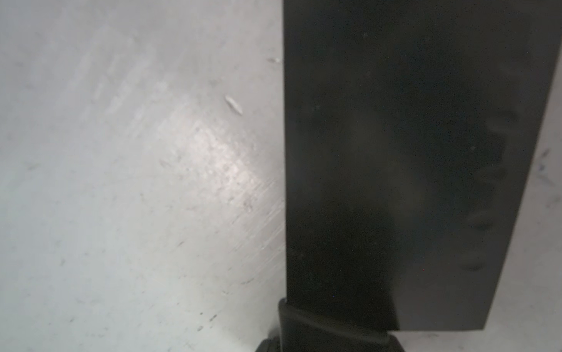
The spot at x=70, y=254 and the spot at x=528, y=184 differ in depth, and the closer of them is the spot at x=528, y=184.
The camera sees the black knife near x=420, y=137 at a depth of 6.7 centimetres.
The range from the camera to the spot at x=422, y=344 is 8.5 centimetres.
Looking through the camera, the spot at x=135, y=212 is about 8.1 centimetres away.
